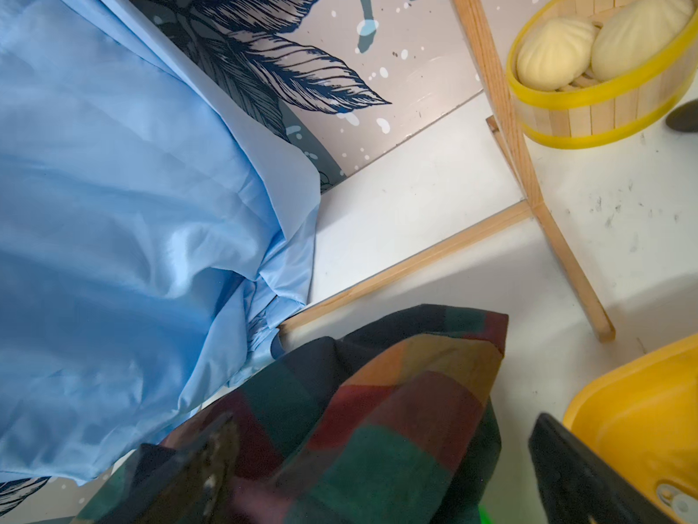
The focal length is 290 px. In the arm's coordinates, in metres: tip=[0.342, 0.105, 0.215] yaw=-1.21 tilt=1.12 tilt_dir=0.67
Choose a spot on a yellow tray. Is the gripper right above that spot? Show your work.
Yellow tray: at (634, 410)
Spot straight below the gripper: (456, 440)
Error right in the picture ≈ 0.086 m
Error up in the picture ≈ 0.022 m
Picture right, in the arm's axes = (cos(yaw), sin(yaw)) = (cos(-1.21), sin(-1.21)) = (0.353, -0.936)
Picture up, in the arm's axes = (-sin(yaw), cos(yaw)) = (0.936, 0.353)
Move = error right × picture right + error up × picture up = 0.086 × (0.353, -0.936) + 0.022 × (0.936, 0.353) = (0.051, -0.073) m
Target = tip + move = (0.342, 0.105) + (0.051, -0.073) = (0.393, 0.032) m
Length of the move = √(0.051² + (-0.073)²) = 0.089 m
Lined up (within 0.02 m)? 0.089 ≥ 0.02, so no
